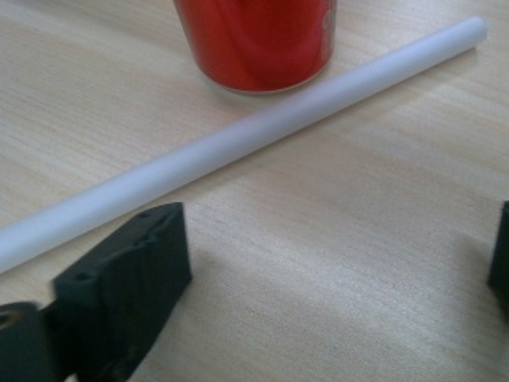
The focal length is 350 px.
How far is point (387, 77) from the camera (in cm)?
12.9
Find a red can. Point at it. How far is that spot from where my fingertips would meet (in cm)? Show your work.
Where the fingertips would meet: pixel (333, 211), depth ≈ 11.2 cm
Red can: pixel (261, 40), depth ≈ 11.1 cm
Forward = object depth - fingertip depth = 11.1 - 11.2 = -0.1 cm
Right of the fingertips ≈ -2.3 cm
Down from the fingertips ≈ -5.5 cm
Distance = sqrt(forward^2 + right^2 + down^2) = sqrt((-0.1)^2 + (-2.3)^2 + (-5.5)^2) = 6.0 cm
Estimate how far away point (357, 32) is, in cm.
15.1
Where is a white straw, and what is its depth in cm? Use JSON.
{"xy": [8, 247], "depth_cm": 10.0}
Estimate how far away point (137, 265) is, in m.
0.065
